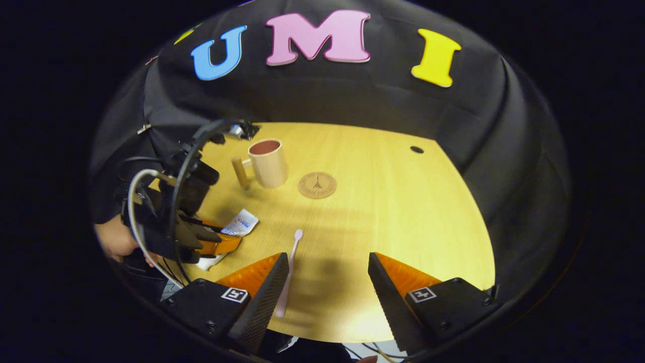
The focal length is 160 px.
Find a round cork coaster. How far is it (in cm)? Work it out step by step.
Pixel: (316, 184)
Edge pixels: (298, 185), (336, 185)
Apparent size = 336 - 298 = 38 px
True size ≈ 8.6 cm
Depth = focal length × true size / apparent size = 160 × 8.6 / 38 = 36.2 cm
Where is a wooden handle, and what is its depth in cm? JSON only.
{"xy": [236, 160], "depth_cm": 27.3}
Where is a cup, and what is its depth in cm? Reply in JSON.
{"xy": [267, 162], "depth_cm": 30.7}
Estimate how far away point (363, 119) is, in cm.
57.6
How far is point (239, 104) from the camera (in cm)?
56.7
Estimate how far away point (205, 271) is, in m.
0.192
